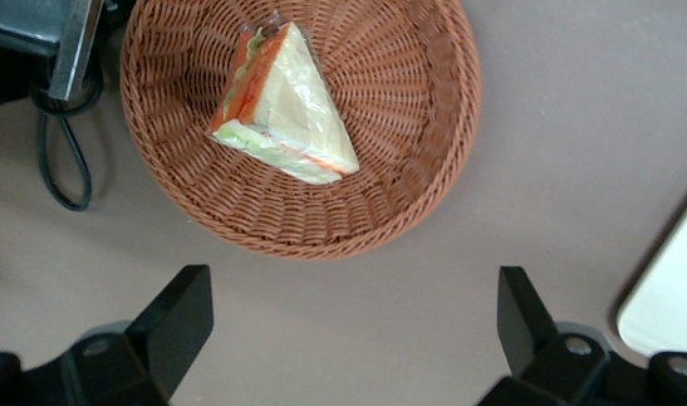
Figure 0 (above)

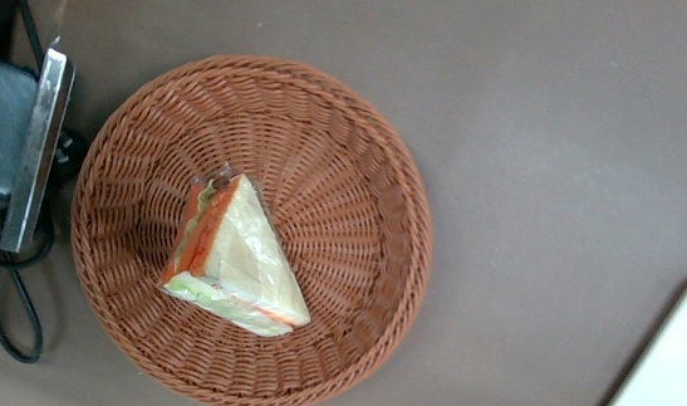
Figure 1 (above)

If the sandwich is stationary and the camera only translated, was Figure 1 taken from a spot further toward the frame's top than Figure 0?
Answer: Yes.
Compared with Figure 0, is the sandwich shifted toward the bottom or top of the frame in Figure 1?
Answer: Bottom.
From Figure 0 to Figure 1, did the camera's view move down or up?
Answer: Up.
